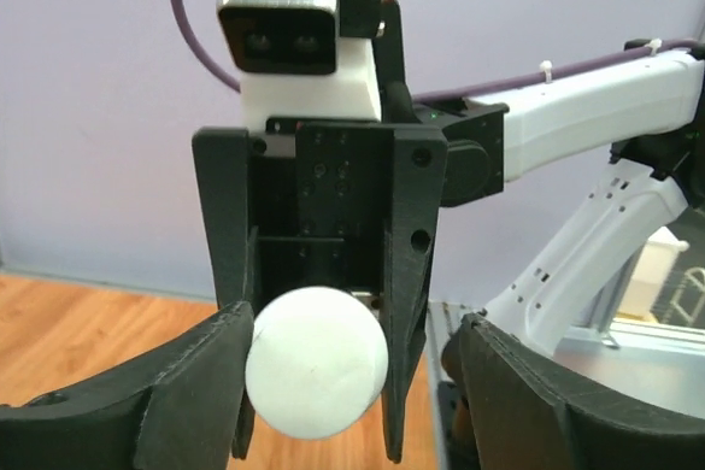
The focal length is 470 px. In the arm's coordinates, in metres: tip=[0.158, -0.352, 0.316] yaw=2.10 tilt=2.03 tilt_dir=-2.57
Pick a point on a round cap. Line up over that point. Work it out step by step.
Round cap: at (317, 363)
Going straight down, the gripper lands at: (355, 318)
Error right in the image ≈ -0.011 m
Error up in the image ≈ -0.017 m
Image right, in the arm's axes = (cos(yaw), sin(yaw)) = (cos(2.10), sin(2.10)) = (-0.505, 0.863)
Image up, in the arm's axes = (-sin(yaw), cos(yaw)) = (-0.863, -0.505)
Move = error right · image right + error up · image up = -0.011 · (-0.505, 0.863) + (-0.017) · (-0.863, -0.505) = (0.020, -0.001) m
New position = tip + move = (0.158, -0.352) + (0.020, -0.001) = (0.178, -0.353) m
Length of the move = √(0.020² + (-0.001)²) = 0.02002 m
Lined up already (within 0.02 m)? 0.02002 ≥ 0.02, so no
